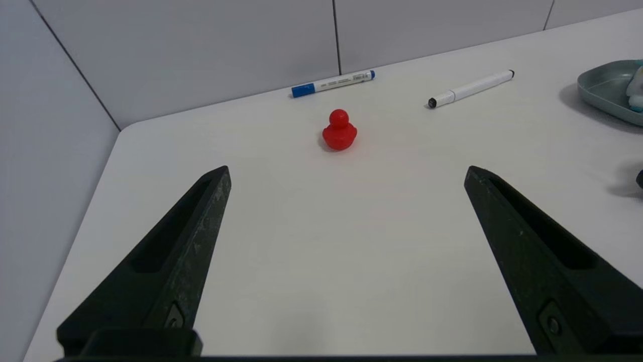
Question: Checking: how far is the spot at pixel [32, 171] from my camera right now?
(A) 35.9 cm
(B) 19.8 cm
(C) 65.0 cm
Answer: A

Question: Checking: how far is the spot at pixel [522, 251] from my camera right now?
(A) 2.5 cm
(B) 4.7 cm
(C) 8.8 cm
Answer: C

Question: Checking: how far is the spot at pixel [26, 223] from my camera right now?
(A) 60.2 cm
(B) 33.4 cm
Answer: B

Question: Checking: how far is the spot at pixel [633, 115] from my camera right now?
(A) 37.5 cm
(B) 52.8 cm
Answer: A

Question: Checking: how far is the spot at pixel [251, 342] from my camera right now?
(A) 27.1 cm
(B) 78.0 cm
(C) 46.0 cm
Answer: A

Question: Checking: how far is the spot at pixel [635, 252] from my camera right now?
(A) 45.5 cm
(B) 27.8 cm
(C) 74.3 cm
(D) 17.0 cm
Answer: B

